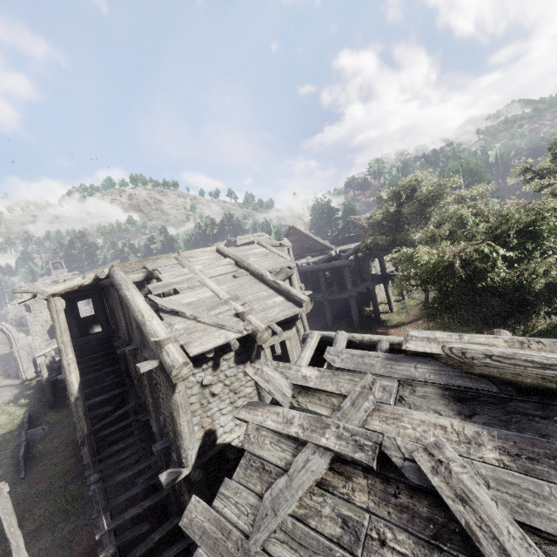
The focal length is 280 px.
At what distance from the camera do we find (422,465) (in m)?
2.88

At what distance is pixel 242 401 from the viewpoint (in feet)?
27.9

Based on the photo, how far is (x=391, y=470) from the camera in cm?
315

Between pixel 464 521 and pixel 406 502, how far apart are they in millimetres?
557

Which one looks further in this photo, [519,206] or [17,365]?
[17,365]

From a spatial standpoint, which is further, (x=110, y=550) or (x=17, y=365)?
(x=17, y=365)

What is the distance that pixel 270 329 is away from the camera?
8461 mm

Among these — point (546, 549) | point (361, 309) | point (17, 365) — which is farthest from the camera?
point (17, 365)

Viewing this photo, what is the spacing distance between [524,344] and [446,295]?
7.31 m

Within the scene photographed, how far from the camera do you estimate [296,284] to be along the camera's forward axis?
1380cm

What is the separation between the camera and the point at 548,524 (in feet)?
7.49

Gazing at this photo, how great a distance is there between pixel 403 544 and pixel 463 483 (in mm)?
820

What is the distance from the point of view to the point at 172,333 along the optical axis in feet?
25.3

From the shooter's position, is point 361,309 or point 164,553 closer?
point 164,553

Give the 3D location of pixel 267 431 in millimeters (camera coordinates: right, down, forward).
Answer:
(-169, 2376, 4332)

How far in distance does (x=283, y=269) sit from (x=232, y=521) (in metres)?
10.4

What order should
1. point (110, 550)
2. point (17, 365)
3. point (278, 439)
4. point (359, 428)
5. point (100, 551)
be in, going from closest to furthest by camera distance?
point (359, 428), point (278, 439), point (110, 550), point (100, 551), point (17, 365)

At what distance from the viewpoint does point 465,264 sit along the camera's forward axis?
7941 mm

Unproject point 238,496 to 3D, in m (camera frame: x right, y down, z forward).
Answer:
(-0.54, 2.97, 3.80)

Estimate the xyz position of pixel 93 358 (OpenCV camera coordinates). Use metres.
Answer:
(-9.44, 4.07, 14.22)

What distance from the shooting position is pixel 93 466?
10109mm

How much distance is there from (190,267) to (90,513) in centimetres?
1283

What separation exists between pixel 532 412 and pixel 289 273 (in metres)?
10.8
